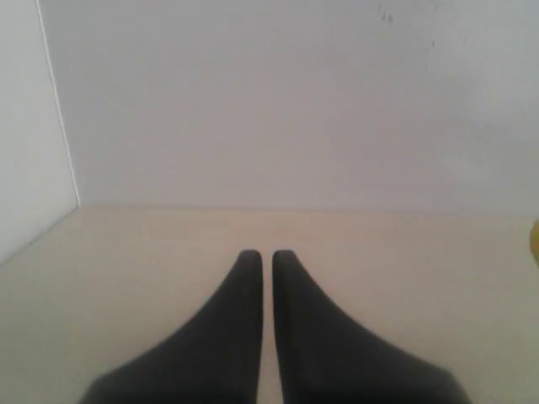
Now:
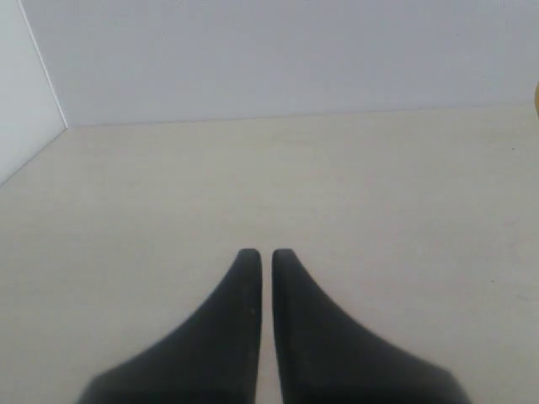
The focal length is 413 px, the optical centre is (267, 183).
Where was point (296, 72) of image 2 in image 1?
[298, 167]
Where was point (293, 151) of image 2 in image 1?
[291, 242]
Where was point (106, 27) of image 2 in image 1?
[127, 113]
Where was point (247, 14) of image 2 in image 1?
[257, 114]
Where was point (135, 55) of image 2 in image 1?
[150, 140]
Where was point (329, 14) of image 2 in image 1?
[332, 120]
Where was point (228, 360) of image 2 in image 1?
on the gripper
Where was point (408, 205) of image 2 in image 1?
[400, 310]
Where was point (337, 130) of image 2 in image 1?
[334, 224]
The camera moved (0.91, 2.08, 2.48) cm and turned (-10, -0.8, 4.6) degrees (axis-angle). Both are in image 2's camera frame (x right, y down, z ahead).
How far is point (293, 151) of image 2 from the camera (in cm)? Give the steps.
Match in image 1: (291, 242)
Lens distortion: small
Without the rotation = (291, 242) rotated by (10, 0.8, -4.6) degrees = (298, 167)
Shift in y = 167 - 151 = 16 px
Pixels from centre = 167 - 183 = -16 px
Depth = (focal length * move down - pixels from centre * move ahead) / shift = (413 * 2.08 - (-16) * 2.48) / 16 = (859.04 - (-39.68)) / 16 = 898.72 / 16 = 56.2 cm
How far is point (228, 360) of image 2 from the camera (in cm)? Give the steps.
Match in image 1: it moves with the camera, so can't triangulate
Depth ~ 6.1 cm
